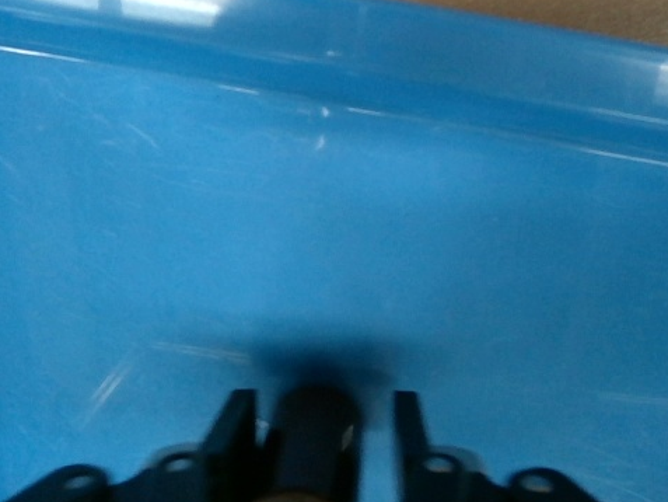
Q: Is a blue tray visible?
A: yes
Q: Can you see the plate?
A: no
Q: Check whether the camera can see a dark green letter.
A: no
